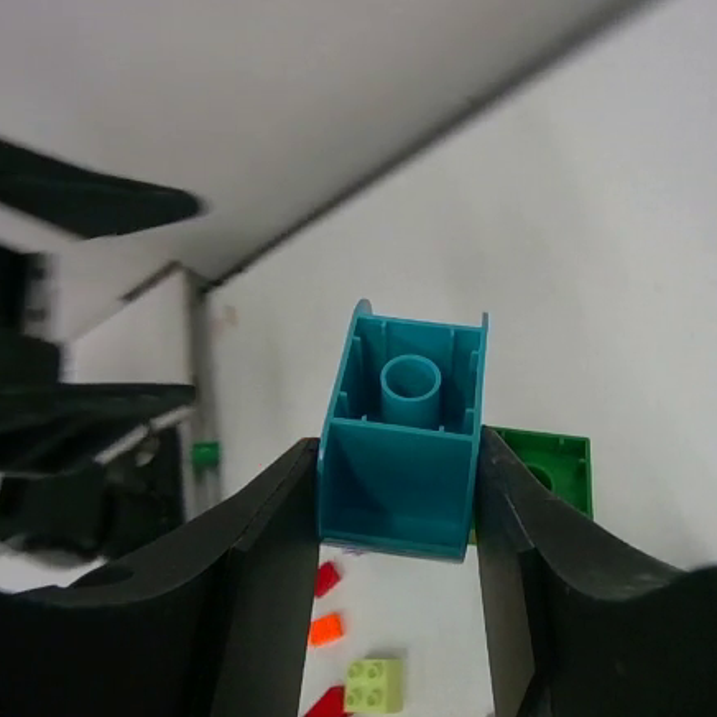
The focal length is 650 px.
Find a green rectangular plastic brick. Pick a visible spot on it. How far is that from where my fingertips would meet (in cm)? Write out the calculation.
Where the fingertips would meet: at (399, 447), depth ~ 14.9 cm
Green rectangular plastic brick: at (374, 679), depth ~ 42.1 cm
Forward = object depth - fingertip depth = 42.1 - 14.9 = 27.2 cm
Right of the fingertips ~ -2.6 cm
Down from the fingertips ~ 18.7 cm
Straight-line distance = sqrt(forward**2 + right**2 + down**2) = sqrt(27.2**2 + (-2.6)**2 + 18.7**2) = 33.1 cm
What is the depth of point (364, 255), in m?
0.620
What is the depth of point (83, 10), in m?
0.517
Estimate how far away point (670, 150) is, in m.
0.494
